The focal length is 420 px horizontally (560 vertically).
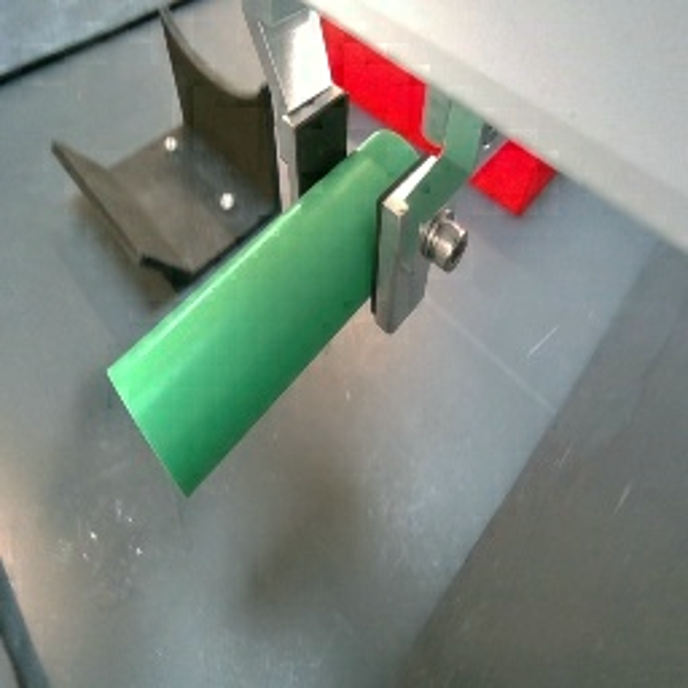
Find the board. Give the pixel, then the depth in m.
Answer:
(391, 108), 0.351 m

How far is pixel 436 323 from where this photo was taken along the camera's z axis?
0.860ft

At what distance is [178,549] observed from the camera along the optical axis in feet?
0.651

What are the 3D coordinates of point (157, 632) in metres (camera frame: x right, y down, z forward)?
(-0.078, 0.095, 0.182)

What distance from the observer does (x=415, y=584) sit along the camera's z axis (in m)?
0.192

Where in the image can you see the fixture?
[176, 194]

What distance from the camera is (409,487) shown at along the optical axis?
213 mm

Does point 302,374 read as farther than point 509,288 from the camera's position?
No

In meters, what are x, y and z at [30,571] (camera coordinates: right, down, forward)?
(-0.142, 0.079, 0.193)

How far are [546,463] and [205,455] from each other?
165 mm

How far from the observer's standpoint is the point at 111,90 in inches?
15.32

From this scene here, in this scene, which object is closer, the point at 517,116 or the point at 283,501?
the point at 517,116

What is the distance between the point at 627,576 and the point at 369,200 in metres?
0.128

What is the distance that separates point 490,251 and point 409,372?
101 mm

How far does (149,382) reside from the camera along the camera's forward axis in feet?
0.345

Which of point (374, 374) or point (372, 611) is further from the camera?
point (374, 374)

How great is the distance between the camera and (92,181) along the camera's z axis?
0.907 ft

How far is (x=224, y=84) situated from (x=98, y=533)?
0.222m

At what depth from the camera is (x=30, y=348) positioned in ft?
0.828
